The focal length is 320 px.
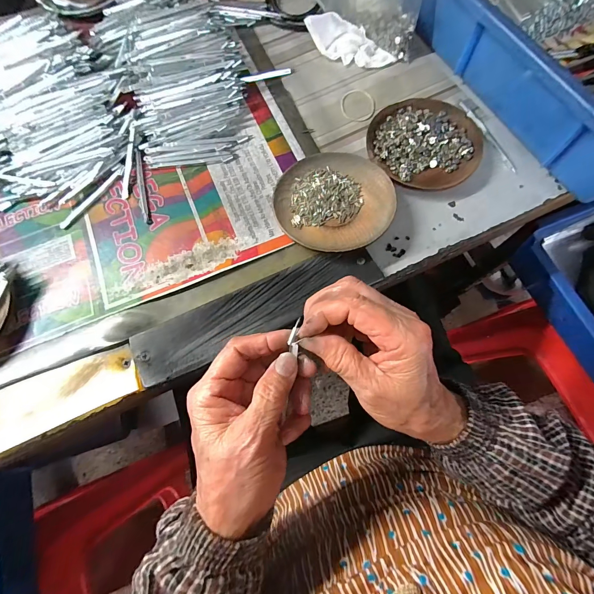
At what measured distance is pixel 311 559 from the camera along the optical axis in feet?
0.841

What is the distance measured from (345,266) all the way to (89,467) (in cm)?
94.4

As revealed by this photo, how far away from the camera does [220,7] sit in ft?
1.269

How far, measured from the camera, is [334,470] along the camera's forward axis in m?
0.331

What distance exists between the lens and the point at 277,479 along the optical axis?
0.694 feet

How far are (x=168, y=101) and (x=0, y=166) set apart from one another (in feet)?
0.632

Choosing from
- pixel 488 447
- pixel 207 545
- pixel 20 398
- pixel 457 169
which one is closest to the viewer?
pixel 207 545

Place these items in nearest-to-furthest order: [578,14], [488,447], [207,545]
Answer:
1. [207,545]
2. [488,447]
3. [578,14]

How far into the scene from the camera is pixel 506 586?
17.4cm

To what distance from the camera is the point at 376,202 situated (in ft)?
1.004

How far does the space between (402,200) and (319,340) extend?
19.7 cm

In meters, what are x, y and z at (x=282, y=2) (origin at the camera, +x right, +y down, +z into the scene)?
(-0.020, -0.397, 0.427)

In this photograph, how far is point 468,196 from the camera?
1.064ft

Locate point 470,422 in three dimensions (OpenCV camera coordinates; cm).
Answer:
(11.9, 8.6, 21.7)

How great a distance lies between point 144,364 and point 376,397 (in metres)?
0.193

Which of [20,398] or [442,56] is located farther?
[442,56]

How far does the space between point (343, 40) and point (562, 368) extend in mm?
535

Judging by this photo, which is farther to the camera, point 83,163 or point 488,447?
point 83,163

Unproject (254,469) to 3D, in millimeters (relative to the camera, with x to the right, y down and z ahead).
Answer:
(-25, 100, 183)

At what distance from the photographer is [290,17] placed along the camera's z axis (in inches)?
16.53

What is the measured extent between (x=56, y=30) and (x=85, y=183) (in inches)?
8.31

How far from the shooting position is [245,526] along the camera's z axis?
7.31 inches

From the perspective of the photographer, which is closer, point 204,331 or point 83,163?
point 204,331
